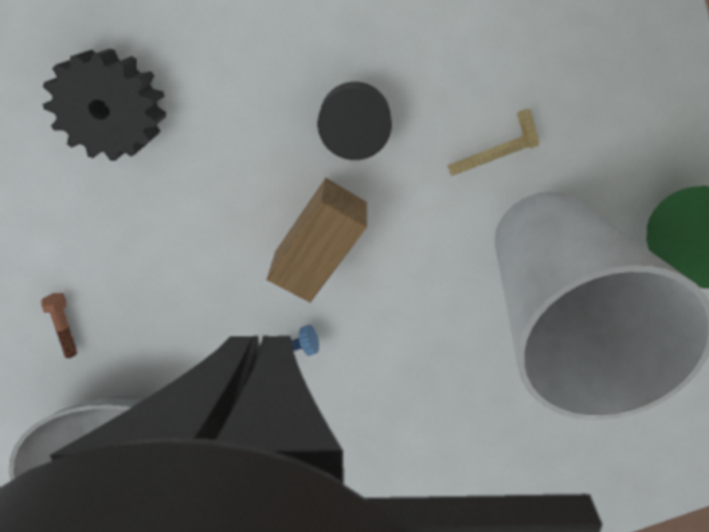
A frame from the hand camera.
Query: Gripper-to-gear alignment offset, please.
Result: Left by 11.4 cm, then up by 1.8 cm.
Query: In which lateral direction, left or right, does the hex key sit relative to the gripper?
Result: Right.
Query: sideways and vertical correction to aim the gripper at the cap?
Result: Right by 2.1 cm, then up by 1.4 cm.
